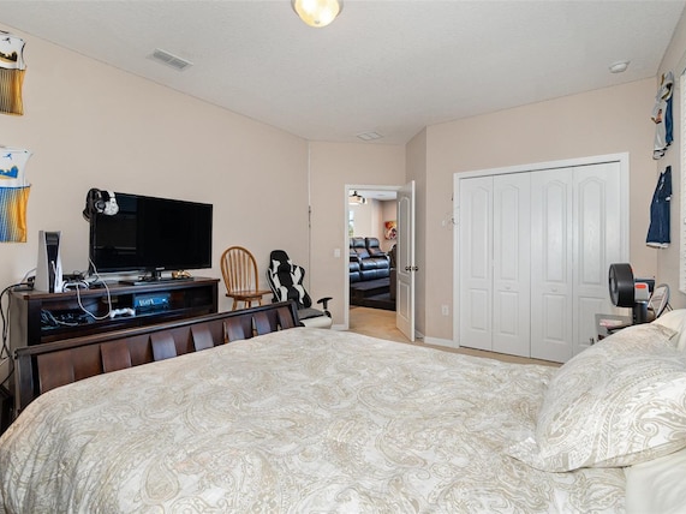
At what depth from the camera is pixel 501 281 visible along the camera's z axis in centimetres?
416

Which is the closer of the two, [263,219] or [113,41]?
[113,41]

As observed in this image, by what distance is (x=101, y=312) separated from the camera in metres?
2.63

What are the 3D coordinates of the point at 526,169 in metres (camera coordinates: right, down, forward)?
(1.99, -0.94, 3.95)

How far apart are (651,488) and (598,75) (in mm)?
3708

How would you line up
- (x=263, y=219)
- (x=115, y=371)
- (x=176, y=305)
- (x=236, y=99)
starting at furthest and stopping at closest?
(x=263, y=219)
(x=236, y=99)
(x=176, y=305)
(x=115, y=371)

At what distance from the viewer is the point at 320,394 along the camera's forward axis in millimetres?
1285

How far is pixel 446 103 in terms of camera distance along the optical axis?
3.87m

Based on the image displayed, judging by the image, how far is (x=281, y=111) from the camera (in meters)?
4.06

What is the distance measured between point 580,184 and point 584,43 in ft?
4.62

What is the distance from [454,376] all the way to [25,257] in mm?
2965

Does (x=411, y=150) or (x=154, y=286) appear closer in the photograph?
(x=154, y=286)

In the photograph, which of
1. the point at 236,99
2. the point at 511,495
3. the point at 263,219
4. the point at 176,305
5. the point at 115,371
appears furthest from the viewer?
the point at 263,219

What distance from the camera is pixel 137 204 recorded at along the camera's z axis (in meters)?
2.92

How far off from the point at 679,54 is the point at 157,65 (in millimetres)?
3866

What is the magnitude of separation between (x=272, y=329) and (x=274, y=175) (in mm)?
2790

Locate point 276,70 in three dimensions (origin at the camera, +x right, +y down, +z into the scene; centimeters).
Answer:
(-57, -162, 312)

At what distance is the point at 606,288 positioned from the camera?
360 cm

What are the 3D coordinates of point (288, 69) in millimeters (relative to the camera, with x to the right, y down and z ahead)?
(-467, -1620, 3104)

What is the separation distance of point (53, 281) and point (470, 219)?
399 centimetres

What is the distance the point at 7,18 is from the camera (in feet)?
7.83

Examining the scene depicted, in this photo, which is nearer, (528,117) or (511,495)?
(511,495)

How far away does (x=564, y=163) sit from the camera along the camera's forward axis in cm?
374
